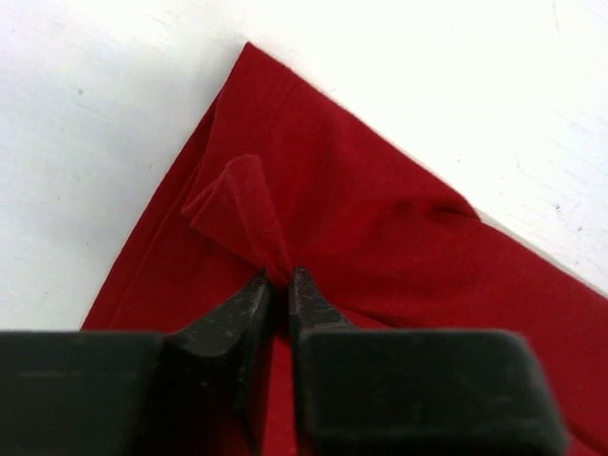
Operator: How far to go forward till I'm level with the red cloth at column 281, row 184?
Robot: about 1.6 in
